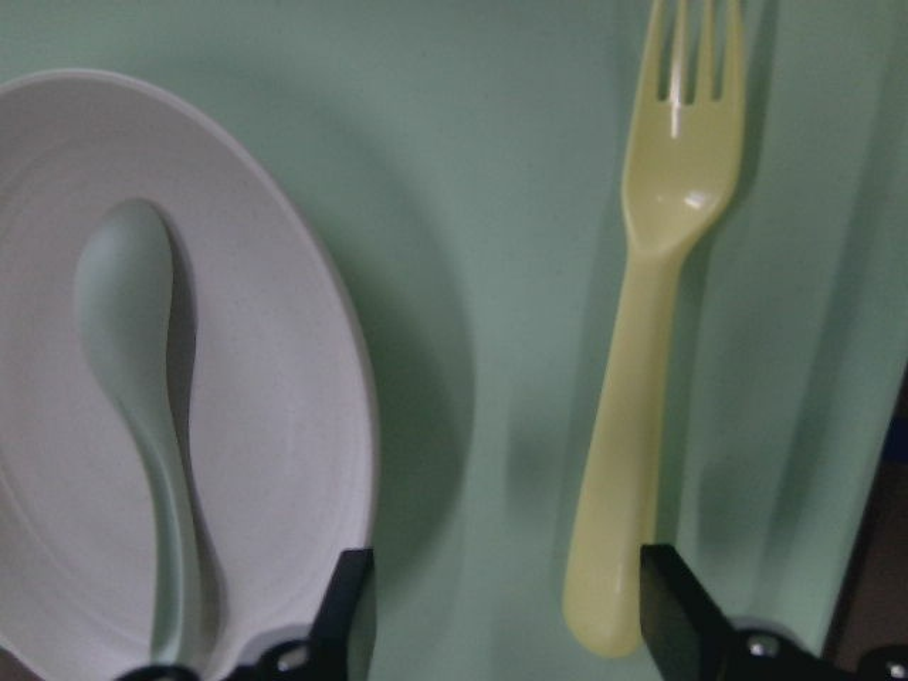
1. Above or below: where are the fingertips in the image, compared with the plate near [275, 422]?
Below
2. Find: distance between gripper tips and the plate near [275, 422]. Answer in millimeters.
83
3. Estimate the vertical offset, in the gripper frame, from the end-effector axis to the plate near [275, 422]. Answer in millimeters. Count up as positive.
30
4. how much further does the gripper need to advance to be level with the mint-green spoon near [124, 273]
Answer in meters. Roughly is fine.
0.03
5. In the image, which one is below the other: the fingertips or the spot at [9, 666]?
The spot at [9, 666]
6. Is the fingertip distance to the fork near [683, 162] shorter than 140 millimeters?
Yep
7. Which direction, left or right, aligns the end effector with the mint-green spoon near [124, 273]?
left
